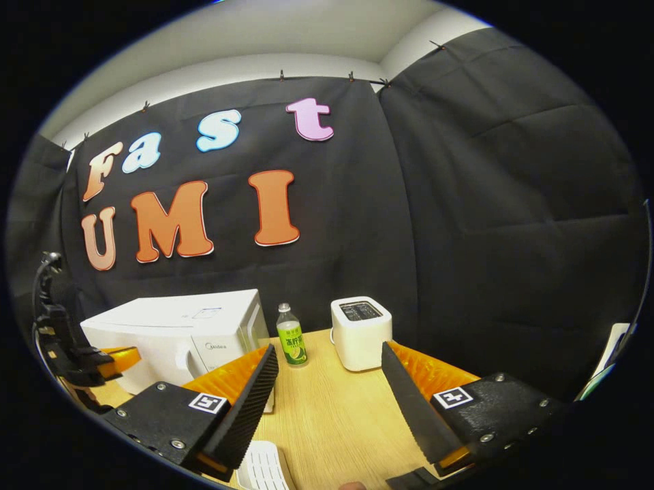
dist the point at 312,365 to the point at 240,346 (inches)? Return JSON.
=> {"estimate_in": 12.8}
Which has the larger distance to the camera, the point at 240,346 or the point at 438,233? Return JSON.
=> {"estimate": "point at 438,233"}
What's the distance to the point at 373,146 from the camera position (inches)? Return JSON.
=> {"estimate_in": 34.8}
Is the point at 312,365 more in the foreground than the point at 365,279? Return JSON.
=> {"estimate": true}
Given the point at 454,136 and the point at 428,173, return the one closer to the camera. Return JSON.
=> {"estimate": "point at 454,136"}
Tell me how far it is between the point at 365,279 and the point at 373,146. [inches] Return JSON.
=> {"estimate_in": 26.3}
